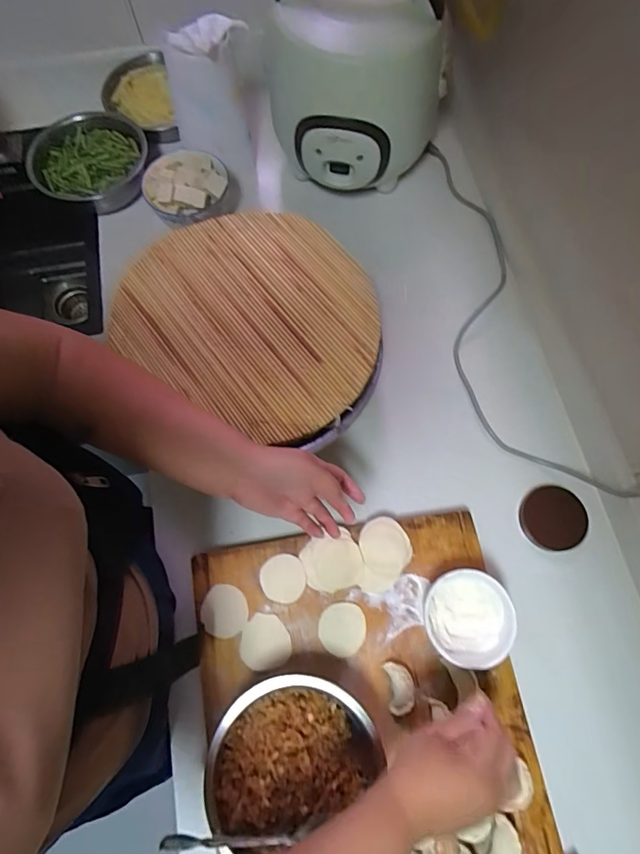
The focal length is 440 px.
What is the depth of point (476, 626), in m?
0.470
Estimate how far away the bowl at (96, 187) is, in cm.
71.7
